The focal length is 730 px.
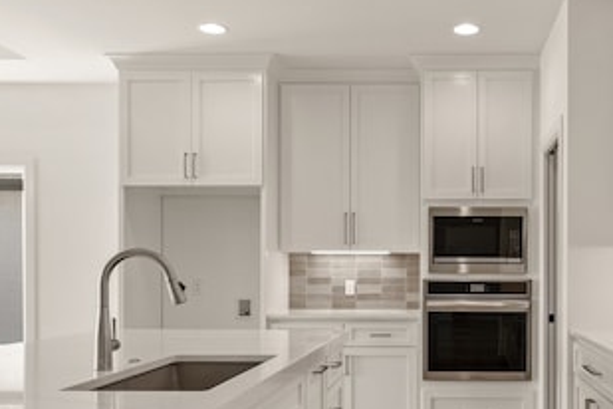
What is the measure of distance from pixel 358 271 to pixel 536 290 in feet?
4.55

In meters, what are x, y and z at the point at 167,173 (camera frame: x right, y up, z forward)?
(-0.93, 0.20, 5.12)

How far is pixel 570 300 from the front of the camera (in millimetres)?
3472

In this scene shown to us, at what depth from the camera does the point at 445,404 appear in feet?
15.3

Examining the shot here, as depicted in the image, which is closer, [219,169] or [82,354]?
[82,354]

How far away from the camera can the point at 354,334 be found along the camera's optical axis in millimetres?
4872

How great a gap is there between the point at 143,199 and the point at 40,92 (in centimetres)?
133

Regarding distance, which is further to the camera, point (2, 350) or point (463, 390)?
point (463, 390)

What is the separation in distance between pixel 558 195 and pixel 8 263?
4289 millimetres

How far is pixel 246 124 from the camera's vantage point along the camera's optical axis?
16.6ft

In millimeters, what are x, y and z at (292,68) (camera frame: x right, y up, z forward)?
(-82, 950, 5292)

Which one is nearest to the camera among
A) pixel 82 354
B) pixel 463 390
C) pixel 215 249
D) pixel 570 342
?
pixel 82 354

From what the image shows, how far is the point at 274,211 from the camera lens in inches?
201

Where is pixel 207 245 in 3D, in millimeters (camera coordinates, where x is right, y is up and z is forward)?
(-732, -316, 5583)

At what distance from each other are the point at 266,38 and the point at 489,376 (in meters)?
2.58

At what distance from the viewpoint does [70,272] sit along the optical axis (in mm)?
5851

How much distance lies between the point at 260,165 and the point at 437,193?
1.20 m

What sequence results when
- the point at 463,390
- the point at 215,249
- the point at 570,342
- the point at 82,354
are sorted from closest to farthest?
1. the point at 82,354
2. the point at 570,342
3. the point at 463,390
4. the point at 215,249

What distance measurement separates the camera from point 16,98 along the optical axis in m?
6.04

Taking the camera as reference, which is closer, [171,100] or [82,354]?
[82,354]

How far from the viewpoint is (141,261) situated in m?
5.38

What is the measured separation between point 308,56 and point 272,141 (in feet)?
2.05

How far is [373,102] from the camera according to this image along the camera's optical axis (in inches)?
205
